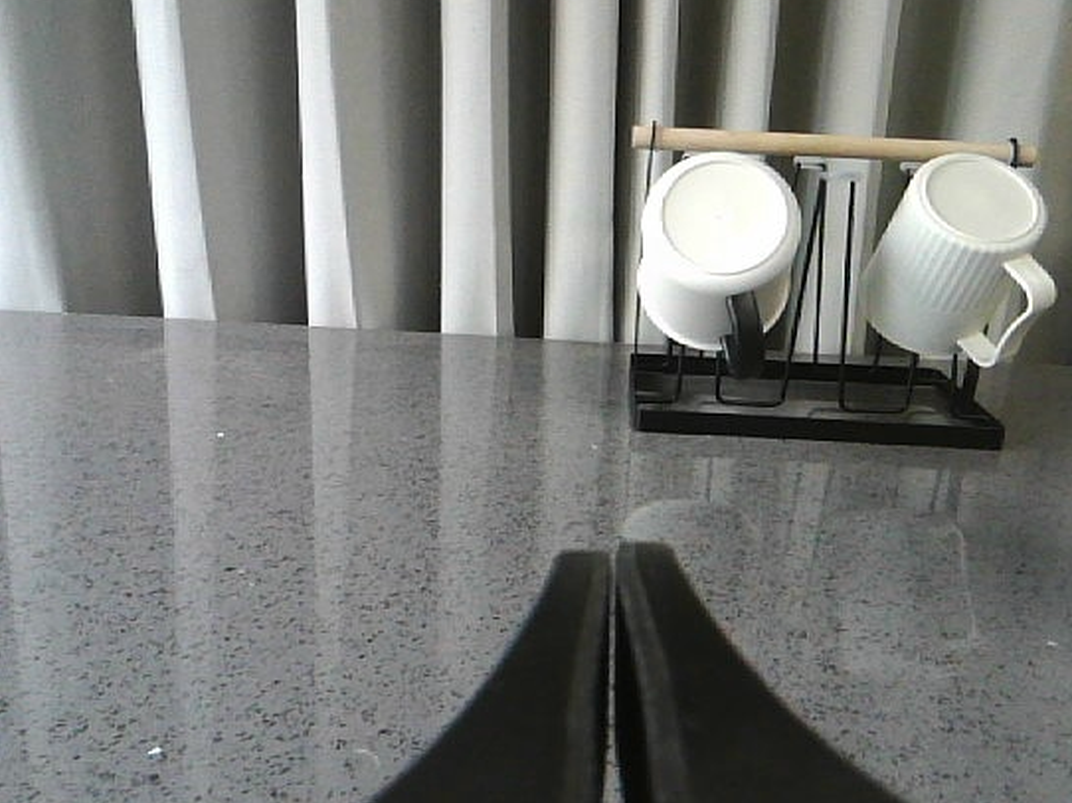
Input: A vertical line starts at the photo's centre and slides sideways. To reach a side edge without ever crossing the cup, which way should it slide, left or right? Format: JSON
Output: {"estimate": "left"}
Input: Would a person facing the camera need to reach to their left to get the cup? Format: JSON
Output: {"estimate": "yes"}
